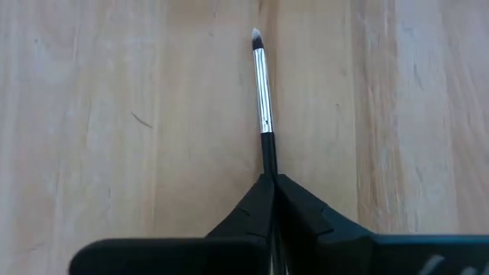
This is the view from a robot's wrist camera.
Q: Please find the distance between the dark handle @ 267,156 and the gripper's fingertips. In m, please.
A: 0.015 m.
